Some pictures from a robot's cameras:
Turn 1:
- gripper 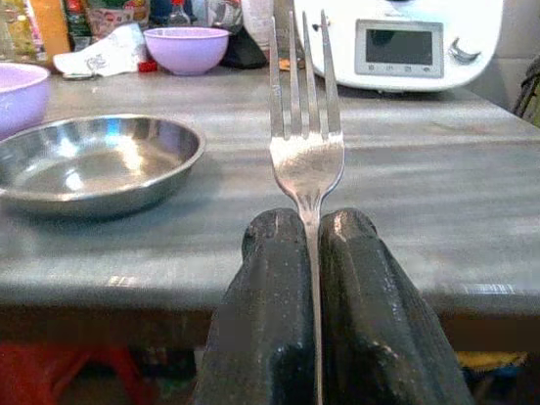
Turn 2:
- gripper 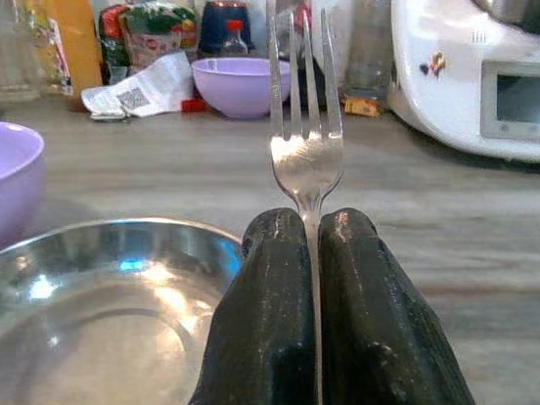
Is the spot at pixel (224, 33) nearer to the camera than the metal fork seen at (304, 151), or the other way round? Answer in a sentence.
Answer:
Of the metal fork seen at (304, 151) and the spot at pixel (224, 33), the shallower in depth is the metal fork seen at (304, 151).
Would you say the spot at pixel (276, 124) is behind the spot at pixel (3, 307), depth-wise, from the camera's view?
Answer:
No.
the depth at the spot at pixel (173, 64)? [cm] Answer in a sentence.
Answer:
Measured from the camera, the spot at pixel (173, 64) is 55.5 cm away.
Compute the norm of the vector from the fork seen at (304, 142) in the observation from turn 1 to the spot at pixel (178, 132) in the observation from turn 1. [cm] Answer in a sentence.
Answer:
The Euclidean distance from the fork seen at (304, 142) in the observation from turn 1 to the spot at pixel (178, 132) in the observation from turn 1 measures 22.7 cm.
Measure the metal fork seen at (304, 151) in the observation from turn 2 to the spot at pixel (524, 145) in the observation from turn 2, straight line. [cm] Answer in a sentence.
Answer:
In the real scene, the metal fork seen at (304, 151) in the observation from turn 2 and the spot at pixel (524, 145) in the observation from turn 2 are separated by 34.7 cm, point to point.
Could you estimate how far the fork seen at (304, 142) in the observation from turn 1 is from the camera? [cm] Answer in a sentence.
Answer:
As far as I can tell, the fork seen at (304, 142) in the observation from turn 1 is 12.6 cm from the camera.
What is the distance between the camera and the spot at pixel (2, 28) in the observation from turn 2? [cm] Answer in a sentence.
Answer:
The spot at pixel (2, 28) in the observation from turn 2 lies at roughly 55.5 cm from the camera.
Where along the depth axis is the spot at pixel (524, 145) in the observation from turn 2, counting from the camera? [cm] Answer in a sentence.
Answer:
The distance from the camera to the spot at pixel (524, 145) in the observation from turn 2 comes out to 38.1 cm.
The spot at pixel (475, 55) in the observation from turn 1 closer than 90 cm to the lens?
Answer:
Yes.
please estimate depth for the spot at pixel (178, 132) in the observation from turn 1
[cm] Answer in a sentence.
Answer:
The camera depth at the spot at pixel (178, 132) in the observation from turn 1 is 33.1 cm.
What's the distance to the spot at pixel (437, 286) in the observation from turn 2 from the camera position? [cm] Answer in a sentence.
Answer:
The estimated depth of the spot at pixel (437, 286) in the observation from turn 2 from the camera is 22.9 cm.
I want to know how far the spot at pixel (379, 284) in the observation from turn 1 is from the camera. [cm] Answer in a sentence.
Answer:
The z-distance from the camera to the spot at pixel (379, 284) in the observation from turn 1 is 6.7 cm.
